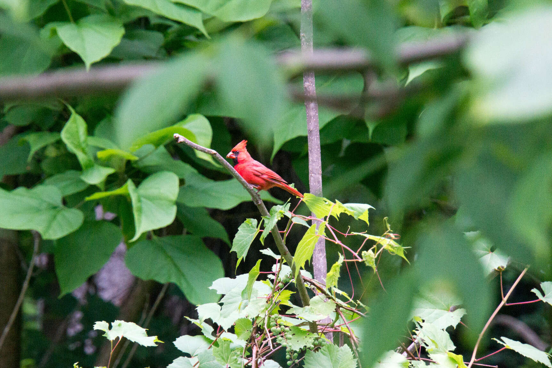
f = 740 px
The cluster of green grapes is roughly 0.3 feet across.
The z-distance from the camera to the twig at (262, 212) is 5.9 feet.
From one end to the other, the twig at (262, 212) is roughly 1.9 feet.
